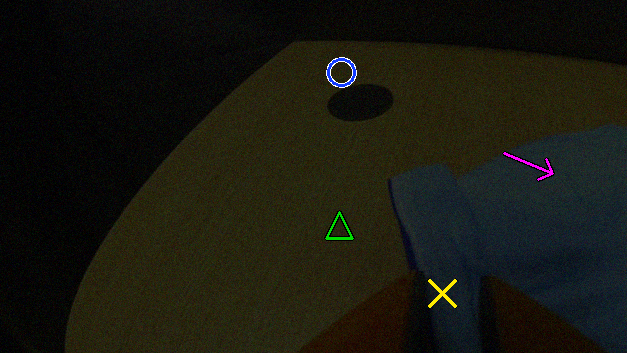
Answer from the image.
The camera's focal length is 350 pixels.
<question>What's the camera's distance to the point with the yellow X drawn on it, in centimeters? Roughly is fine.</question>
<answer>approx. 13 cm</answer>
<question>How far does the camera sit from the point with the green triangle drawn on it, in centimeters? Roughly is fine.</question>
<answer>approx. 19 cm</answer>
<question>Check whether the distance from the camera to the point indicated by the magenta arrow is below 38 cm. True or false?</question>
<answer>true</answer>
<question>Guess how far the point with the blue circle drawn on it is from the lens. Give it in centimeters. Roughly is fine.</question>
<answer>approx. 32 cm</answer>
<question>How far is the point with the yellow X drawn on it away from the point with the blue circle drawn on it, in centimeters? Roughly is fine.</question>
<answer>approx. 25 cm</answer>
